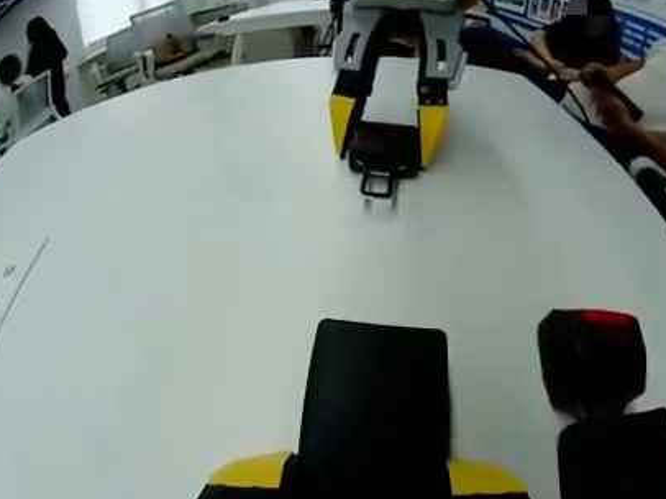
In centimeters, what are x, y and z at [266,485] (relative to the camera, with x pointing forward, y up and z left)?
(7.8, -6.3, 1.9)

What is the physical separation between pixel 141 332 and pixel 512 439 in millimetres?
187

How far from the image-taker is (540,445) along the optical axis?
0.360 ft

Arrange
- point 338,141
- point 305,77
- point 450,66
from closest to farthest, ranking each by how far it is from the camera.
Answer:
point 450,66 → point 338,141 → point 305,77

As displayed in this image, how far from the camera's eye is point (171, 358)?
15.1 centimetres

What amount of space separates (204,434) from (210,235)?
0.125 m

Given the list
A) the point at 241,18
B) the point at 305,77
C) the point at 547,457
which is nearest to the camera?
the point at 547,457

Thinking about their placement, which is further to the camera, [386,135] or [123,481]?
[386,135]

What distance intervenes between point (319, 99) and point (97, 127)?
1.164 feet

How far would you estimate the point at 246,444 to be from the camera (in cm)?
12.1

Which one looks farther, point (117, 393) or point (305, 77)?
point (305, 77)

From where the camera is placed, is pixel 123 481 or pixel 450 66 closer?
pixel 123 481

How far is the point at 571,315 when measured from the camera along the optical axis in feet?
0.407

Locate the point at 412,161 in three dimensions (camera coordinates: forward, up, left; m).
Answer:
(0.241, 0.064, -0.056)

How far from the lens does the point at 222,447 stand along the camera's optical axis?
120 mm

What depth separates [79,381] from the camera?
5.55 inches

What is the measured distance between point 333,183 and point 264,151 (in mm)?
80

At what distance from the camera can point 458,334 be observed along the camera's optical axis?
15.4 centimetres

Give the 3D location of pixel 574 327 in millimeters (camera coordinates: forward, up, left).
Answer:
(119, -30, -102)

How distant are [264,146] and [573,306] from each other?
10.42 inches

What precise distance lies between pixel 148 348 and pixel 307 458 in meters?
0.109

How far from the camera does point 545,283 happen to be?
0.568 ft

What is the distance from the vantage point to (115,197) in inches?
10.34
